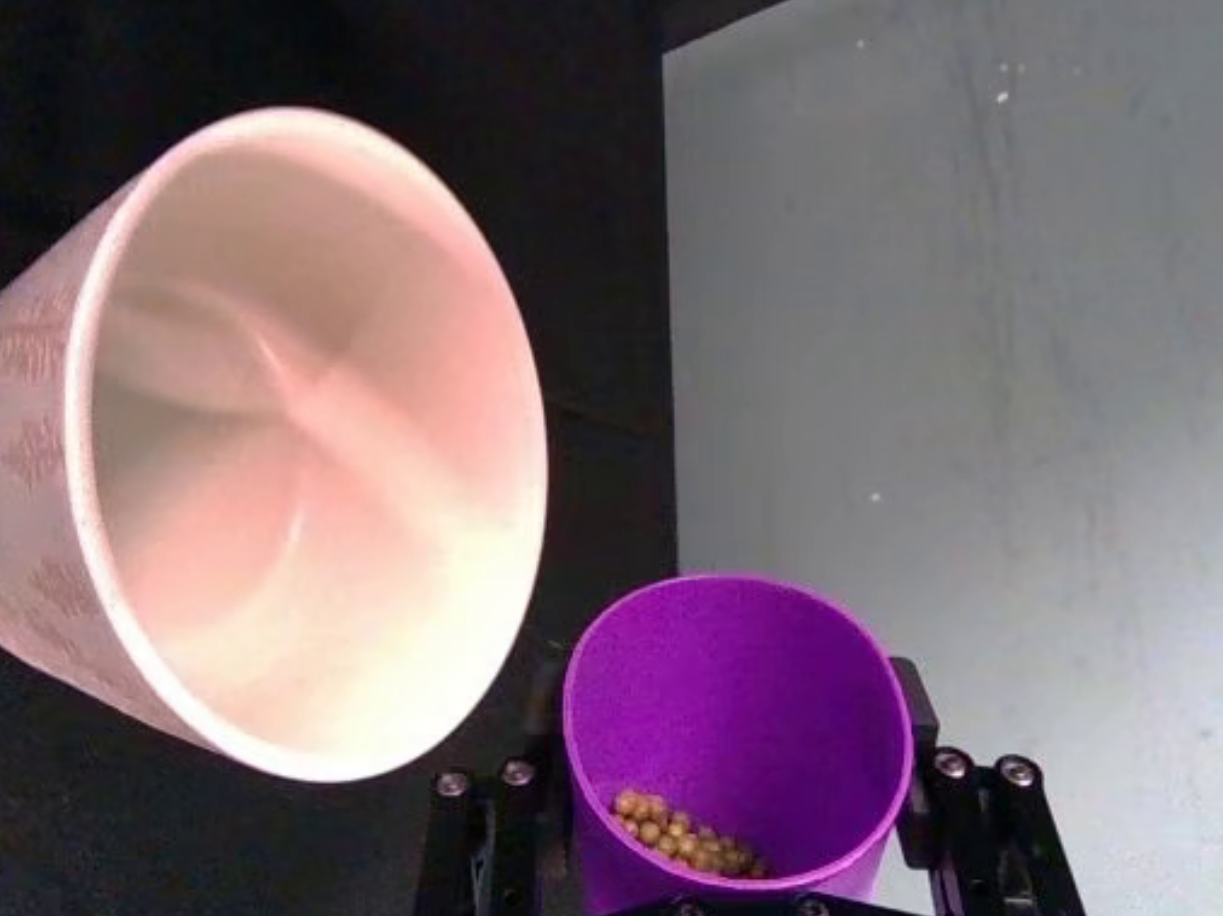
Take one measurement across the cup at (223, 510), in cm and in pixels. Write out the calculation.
Physical size ≈ 12.4 cm
Edges: (123, 711), (403, 151)
Size in pixels = √((403 - 123)² + (711 - 151)²) = 626 px
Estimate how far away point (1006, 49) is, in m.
0.80
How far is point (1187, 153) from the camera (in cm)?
71.9
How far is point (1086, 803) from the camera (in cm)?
64.6
